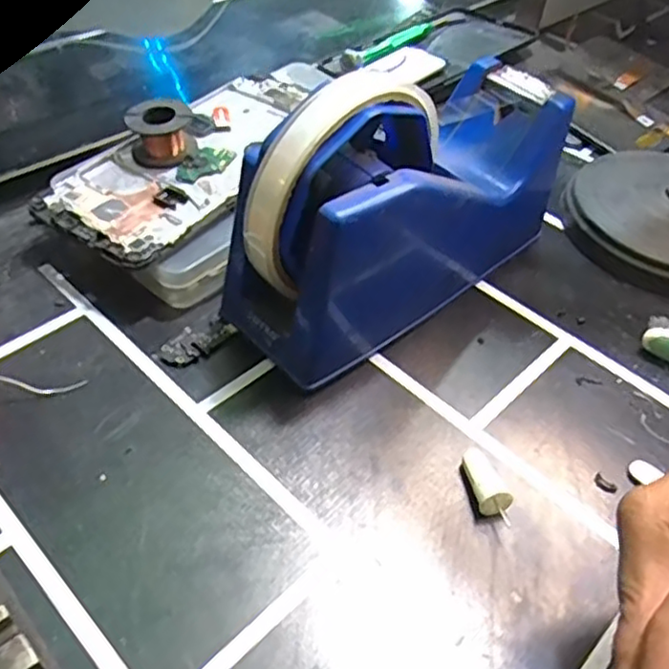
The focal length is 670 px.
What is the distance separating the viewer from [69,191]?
0.30 meters

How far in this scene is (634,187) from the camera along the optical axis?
0.34m

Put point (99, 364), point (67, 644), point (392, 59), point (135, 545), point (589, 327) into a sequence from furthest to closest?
point (392, 59) → point (589, 327) → point (99, 364) → point (135, 545) → point (67, 644)

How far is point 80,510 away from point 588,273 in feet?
0.81

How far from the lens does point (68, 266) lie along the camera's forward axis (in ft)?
0.99

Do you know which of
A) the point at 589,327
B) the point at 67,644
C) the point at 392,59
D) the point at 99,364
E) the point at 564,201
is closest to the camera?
the point at 67,644

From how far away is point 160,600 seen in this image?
0.20 m

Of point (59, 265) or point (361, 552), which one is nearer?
point (361, 552)

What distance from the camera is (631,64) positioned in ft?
1.55

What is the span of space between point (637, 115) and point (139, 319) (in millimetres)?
332

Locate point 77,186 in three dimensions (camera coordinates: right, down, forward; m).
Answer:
(-0.116, -0.067, 0.299)

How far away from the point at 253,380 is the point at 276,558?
0.243ft

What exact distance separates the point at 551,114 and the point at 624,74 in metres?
0.23

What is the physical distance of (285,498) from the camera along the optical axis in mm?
228

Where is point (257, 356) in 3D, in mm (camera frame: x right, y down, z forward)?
(-31, 9, 269)

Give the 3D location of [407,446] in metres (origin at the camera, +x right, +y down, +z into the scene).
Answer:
(0.027, 0.041, 0.245)

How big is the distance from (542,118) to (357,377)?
13.5 centimetres

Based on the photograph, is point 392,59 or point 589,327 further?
point 392,59

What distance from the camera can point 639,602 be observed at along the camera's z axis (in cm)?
15.8

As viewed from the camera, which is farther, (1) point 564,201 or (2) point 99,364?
(1) point 564,201

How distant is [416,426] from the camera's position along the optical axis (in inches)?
9.91

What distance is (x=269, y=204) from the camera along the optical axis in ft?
0.71

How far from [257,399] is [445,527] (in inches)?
3.33
